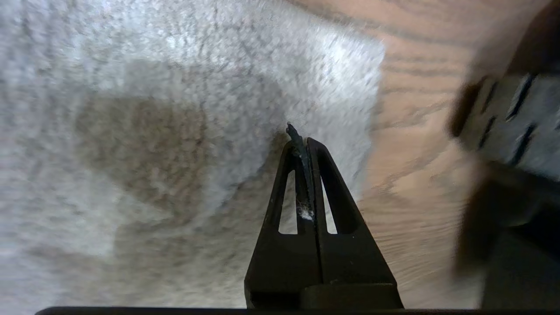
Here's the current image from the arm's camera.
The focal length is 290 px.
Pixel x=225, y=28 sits 11.8 cm from the camera.
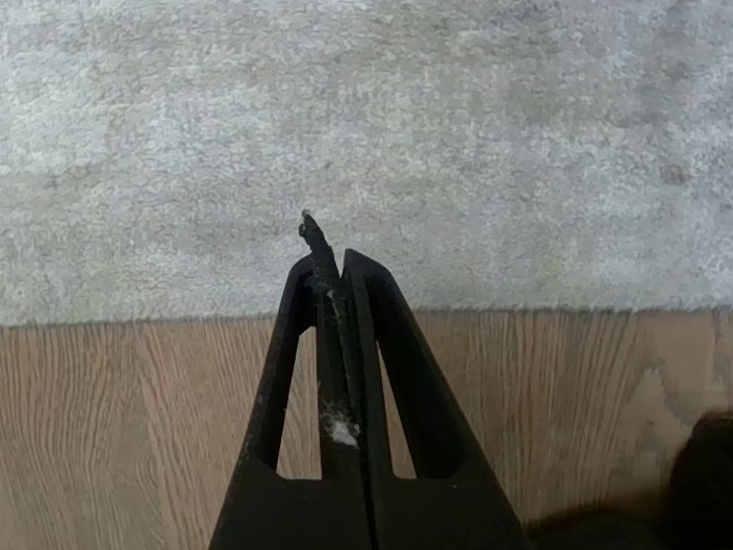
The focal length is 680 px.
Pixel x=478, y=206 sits 48.3 cm from the camera.
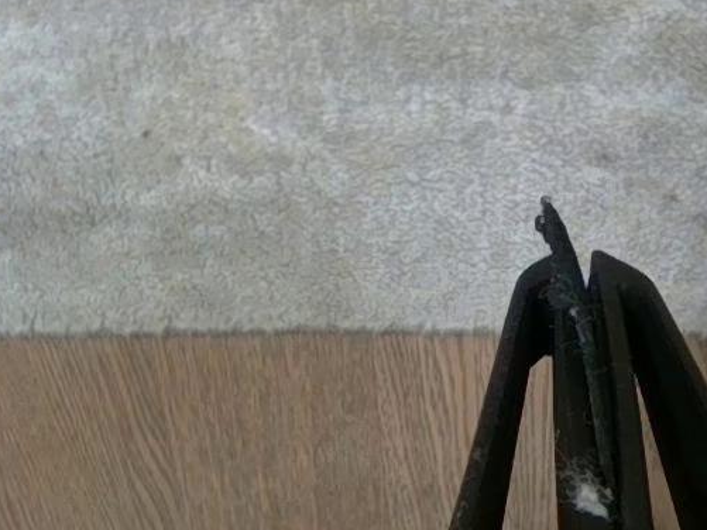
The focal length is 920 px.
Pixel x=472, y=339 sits 50.9 cm from the camera.
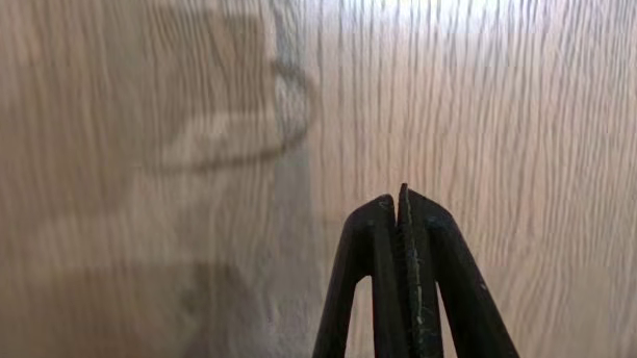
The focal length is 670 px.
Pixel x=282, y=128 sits 45.7 cm from the camera.
